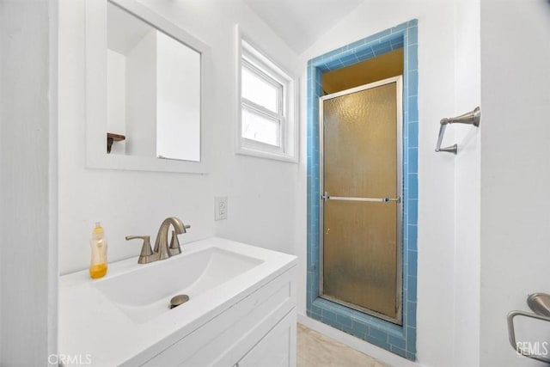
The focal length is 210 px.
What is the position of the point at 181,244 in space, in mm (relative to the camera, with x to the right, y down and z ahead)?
(-432, 282, 966)

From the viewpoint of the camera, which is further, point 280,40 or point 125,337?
point 280,40

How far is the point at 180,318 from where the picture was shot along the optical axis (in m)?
0.46

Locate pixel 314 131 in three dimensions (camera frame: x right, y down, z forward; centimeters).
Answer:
(33, -43, 172)

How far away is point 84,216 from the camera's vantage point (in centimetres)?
70

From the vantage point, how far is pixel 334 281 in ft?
5.53

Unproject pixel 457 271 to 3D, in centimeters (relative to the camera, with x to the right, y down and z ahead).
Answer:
(93, 45, 106)

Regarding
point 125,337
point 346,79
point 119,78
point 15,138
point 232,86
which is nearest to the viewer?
point 15,138

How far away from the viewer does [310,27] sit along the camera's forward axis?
1.57 m

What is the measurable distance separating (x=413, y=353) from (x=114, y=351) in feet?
5.29

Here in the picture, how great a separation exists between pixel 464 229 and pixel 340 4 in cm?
159

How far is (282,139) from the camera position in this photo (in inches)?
69.0

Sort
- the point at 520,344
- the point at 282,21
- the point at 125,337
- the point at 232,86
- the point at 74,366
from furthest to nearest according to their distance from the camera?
the point at 282,21
the point at 232,86
the point at 520,344
the point at 125,337
the point at 74,366

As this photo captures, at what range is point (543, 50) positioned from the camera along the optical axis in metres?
0.57

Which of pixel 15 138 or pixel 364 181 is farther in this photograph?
pixel 364 181

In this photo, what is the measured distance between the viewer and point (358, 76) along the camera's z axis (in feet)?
8.30

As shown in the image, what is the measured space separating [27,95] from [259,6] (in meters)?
1.56

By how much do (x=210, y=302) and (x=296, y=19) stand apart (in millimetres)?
1787

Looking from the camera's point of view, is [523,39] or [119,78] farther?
[119,78]

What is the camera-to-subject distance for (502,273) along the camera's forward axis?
0.62 metres

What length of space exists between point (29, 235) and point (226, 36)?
1.32 m

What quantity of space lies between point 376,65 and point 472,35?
66.5 inches

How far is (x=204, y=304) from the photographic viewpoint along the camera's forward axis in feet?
1.68
